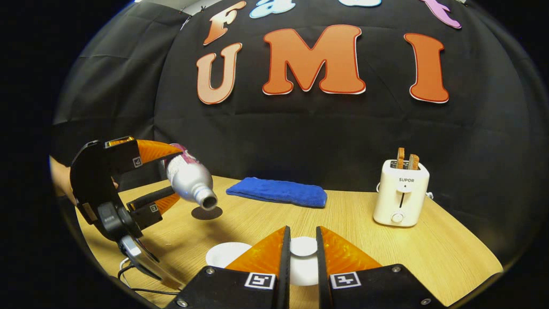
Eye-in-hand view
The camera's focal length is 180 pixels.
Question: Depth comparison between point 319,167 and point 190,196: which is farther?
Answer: point 319,167

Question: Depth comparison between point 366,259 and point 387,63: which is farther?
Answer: point 387,63

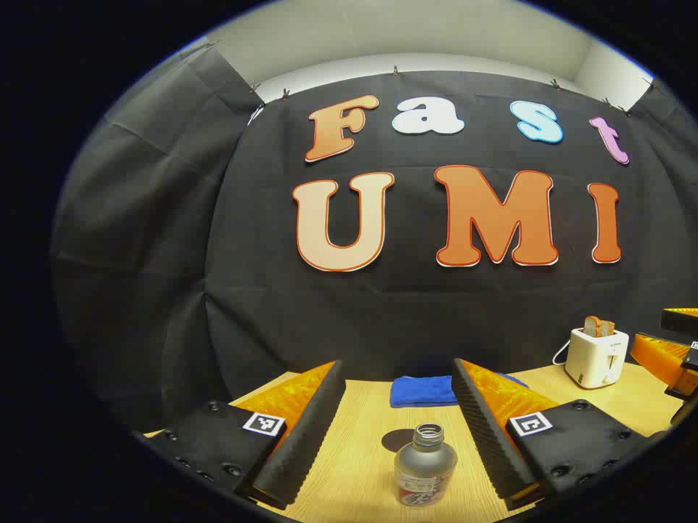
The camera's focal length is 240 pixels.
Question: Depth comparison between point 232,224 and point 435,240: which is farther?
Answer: point 232,224

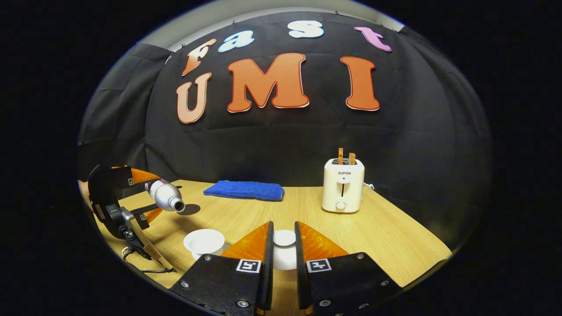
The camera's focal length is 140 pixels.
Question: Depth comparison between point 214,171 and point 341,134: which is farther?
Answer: point 214,171

